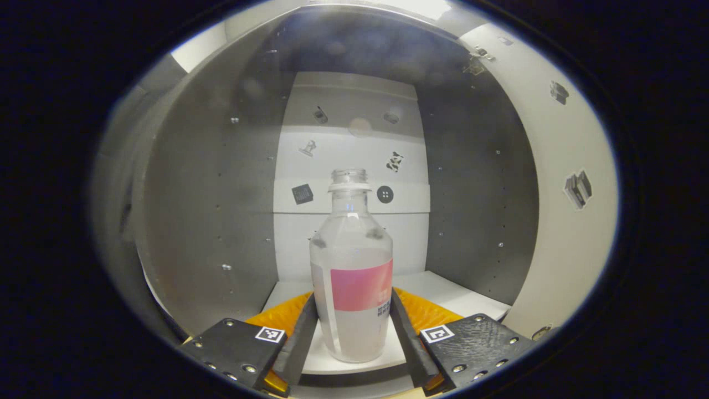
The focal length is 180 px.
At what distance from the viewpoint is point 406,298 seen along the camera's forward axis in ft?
0.368

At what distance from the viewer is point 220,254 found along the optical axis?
128mm

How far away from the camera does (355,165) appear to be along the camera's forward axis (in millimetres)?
395

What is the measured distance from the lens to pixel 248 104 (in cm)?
16.0

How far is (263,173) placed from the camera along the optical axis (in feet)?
0.912

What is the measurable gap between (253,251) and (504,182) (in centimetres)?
40.7

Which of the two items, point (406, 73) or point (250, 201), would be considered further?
point (406, 73)

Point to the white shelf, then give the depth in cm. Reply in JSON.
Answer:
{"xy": [454, 296], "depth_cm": 24.5}

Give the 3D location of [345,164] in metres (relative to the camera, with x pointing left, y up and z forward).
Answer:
(0.016, 0.094, 0.391)

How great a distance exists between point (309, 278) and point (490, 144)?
47.3 cm

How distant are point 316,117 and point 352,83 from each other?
0.189 m

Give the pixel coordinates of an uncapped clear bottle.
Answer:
(352, 266)

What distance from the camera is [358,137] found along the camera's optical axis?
40.6 centimetres

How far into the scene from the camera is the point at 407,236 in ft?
1.316

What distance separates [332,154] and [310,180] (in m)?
0.086

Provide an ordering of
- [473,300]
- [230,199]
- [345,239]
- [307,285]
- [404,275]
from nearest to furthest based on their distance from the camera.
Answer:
[345,239]
[230,199]
[473,300]
[307,285]
[404,275]

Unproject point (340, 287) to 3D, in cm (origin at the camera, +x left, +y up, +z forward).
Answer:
(0.8, -5.9, 9.5)

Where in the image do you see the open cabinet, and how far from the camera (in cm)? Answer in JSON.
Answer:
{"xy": [221, 183], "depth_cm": 13.8}

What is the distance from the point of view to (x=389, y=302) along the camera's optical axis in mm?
111

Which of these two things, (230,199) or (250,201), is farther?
(250,201)
